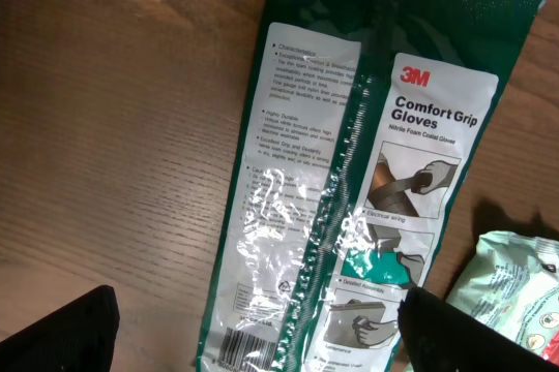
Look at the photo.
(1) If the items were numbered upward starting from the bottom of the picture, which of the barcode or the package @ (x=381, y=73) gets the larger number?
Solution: The package
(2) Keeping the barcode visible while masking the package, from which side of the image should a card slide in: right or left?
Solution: Right
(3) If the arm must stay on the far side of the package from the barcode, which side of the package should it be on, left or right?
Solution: Right
